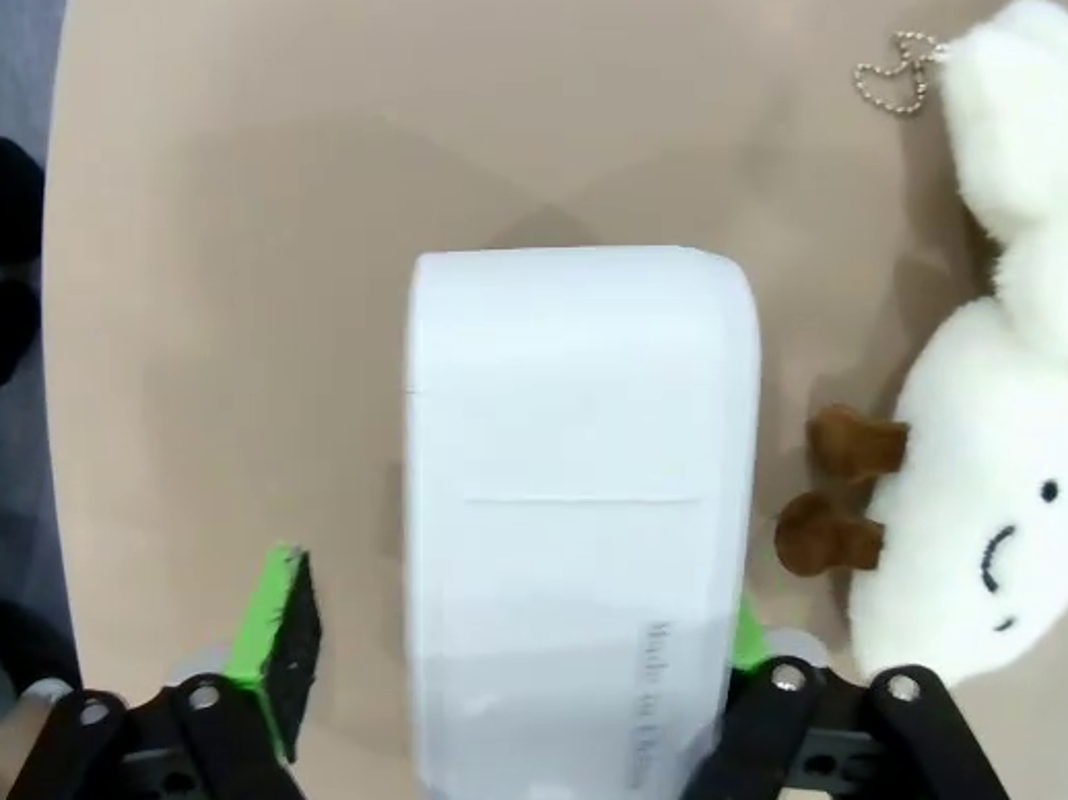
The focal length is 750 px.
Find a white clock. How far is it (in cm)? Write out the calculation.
Pixel: (580, 526)
Endpoints: (406, 542), (743, 566)
Span in pixels = √((743 − 406)² + (566 − 542)²) = 338 px
True span ≈ 4.7 cm
Distance from the camera = focal length × true span ÷ span in pixels = 750 × 4.7 ÷ 338 = 10.4 cm
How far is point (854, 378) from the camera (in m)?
0.17
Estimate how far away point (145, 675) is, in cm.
17.8
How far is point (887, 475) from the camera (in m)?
0.15
